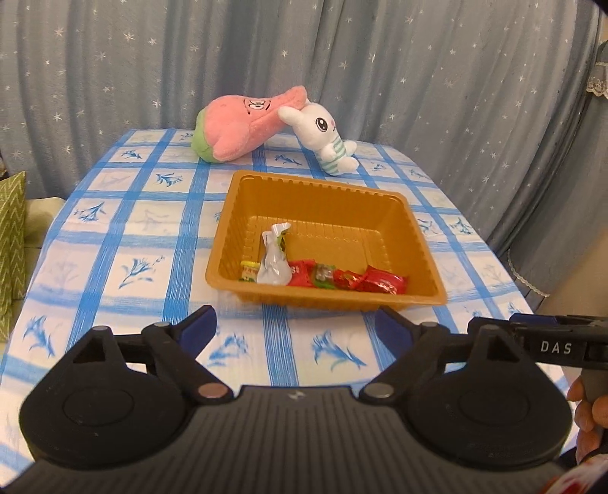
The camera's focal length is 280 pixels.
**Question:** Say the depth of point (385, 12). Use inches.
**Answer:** 20.6in

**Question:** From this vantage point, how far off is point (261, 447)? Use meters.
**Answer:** 0.043m

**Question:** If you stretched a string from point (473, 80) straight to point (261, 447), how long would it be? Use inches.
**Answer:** 42.1in

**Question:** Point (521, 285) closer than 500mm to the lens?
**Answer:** no

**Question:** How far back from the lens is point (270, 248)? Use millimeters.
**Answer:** 366mm

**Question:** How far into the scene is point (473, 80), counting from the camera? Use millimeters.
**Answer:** 707mm

